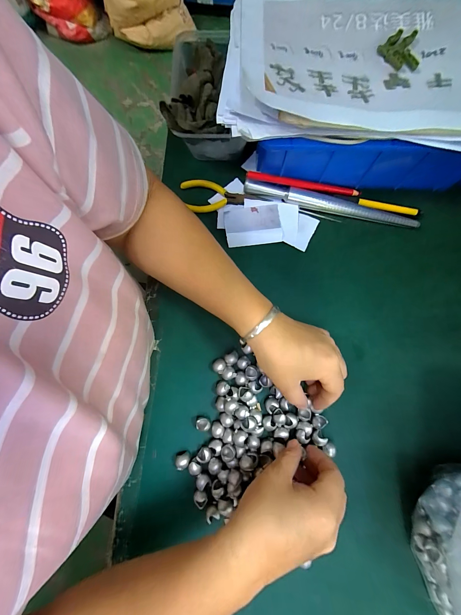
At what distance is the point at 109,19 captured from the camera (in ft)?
4.703

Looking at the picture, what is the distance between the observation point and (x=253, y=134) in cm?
26.1

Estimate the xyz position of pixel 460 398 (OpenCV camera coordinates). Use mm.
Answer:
(288, 113, 309)

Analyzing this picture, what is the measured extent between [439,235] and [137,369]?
0.435 meters

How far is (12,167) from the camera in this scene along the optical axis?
4.78 inches

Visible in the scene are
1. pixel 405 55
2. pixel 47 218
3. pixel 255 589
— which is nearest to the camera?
pixel 47 218

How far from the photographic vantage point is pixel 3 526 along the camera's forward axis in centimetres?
14.5

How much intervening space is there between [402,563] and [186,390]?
12.28 inches

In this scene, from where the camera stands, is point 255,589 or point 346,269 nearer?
point 255,589

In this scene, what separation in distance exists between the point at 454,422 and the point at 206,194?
432 millimetres

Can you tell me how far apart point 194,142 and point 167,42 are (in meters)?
1.788

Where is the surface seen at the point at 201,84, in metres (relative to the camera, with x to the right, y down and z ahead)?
(-0.035, -0.270, 0.299)

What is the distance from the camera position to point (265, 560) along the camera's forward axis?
0.615 ft

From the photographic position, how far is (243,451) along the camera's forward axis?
28.2cm

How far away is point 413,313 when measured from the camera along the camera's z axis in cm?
33.5

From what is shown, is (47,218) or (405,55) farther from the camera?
(405,55)

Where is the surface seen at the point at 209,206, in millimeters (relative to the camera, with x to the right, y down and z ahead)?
(-29, -140, 344)

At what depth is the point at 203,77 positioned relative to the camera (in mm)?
309

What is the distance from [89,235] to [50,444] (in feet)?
0.481

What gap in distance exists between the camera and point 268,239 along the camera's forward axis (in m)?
0.335

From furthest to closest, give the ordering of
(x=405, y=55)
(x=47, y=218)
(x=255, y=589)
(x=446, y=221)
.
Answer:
(x=446, y=221), (x=405, y=55), (x=255, y=589), (x=47, y=218)

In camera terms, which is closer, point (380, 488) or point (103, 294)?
point (103, 294)

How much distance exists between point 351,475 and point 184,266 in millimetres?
305
